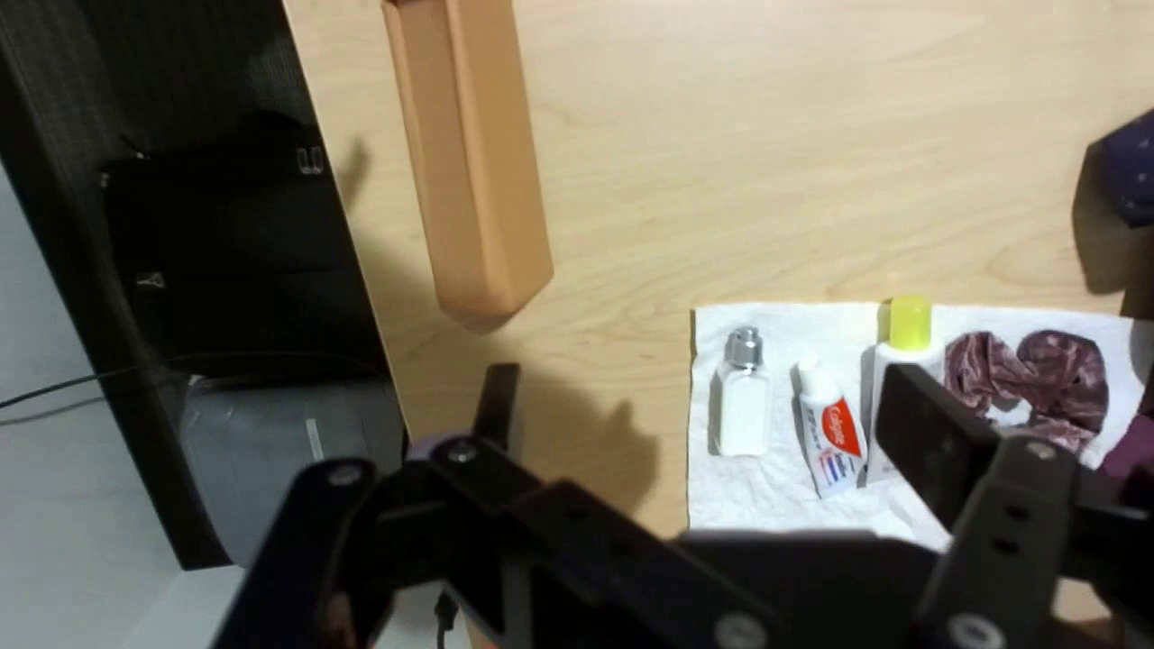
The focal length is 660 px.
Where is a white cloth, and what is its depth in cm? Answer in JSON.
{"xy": [758, 499], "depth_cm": 44.1}
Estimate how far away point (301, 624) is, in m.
0.078
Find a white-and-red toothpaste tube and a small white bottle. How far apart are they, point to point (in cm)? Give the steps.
White-and-red toothpaste tube: pixel (832, 434), depth: about 40.8 cm
Small white bottle: pixel (745, 410), depth: about 41.8 cm
Offset in the image plane: about 5.3 cm
Depth offset = 41.8 - 40.8 = 1.0 cm
Straight-line distance = sqrt(offset in the image plane^2 + depth offset^2) = sqrt(5.3^2 + 1.0^2) = 5.4 cm
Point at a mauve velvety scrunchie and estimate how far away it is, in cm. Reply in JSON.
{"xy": [1073, 361], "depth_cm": 38.6}
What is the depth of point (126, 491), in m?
1.167
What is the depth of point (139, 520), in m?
1.188
